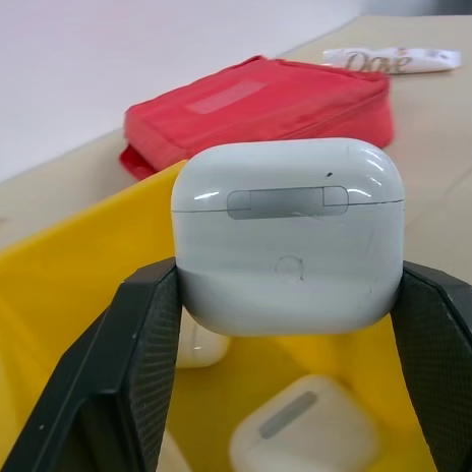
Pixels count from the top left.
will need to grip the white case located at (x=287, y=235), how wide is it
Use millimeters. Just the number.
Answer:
50
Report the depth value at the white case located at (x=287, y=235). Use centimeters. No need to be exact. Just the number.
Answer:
9
